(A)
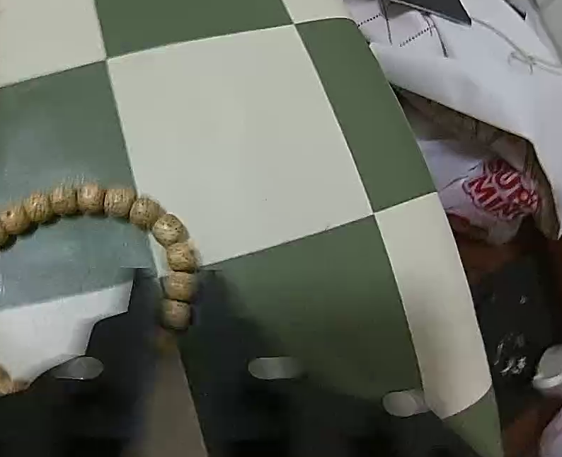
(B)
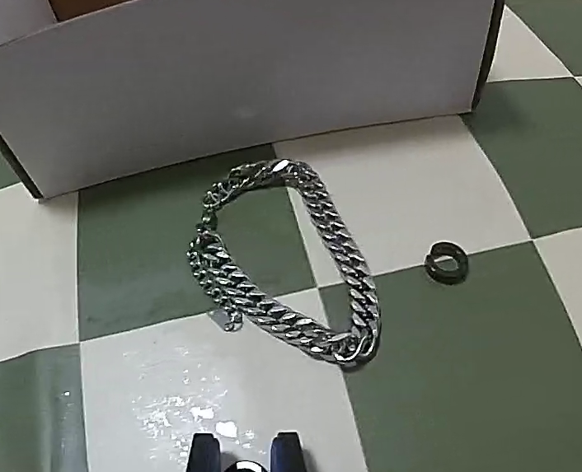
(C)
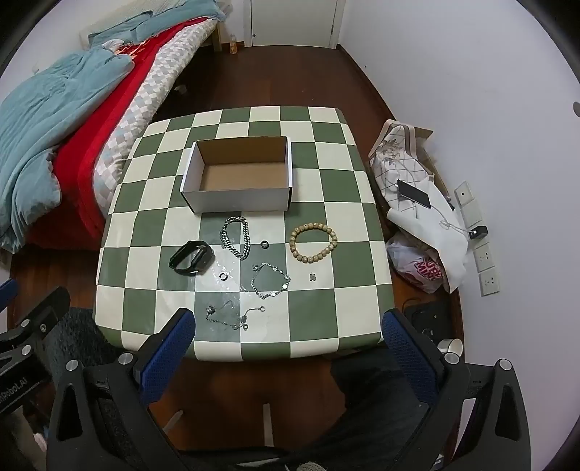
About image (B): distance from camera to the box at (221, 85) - 16.1 cm
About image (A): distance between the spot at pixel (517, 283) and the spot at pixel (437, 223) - 63.1 cm
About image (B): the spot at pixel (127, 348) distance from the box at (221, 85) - 9.0 cm
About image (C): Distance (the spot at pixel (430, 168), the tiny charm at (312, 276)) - 84.6 cm
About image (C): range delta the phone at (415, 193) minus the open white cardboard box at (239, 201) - 37.0 cm
